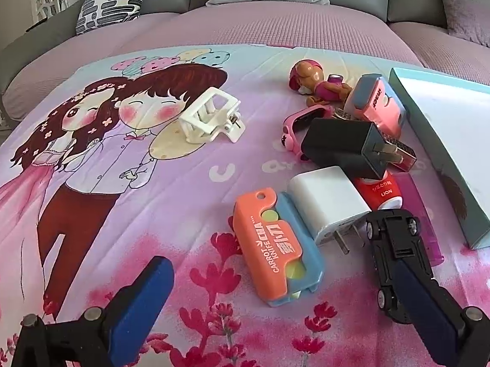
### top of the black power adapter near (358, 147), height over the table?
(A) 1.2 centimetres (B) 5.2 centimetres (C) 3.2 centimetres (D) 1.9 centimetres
B

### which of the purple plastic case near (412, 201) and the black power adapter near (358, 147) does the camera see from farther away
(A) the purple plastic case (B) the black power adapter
A

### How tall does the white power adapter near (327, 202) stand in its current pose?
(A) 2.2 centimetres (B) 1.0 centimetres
A

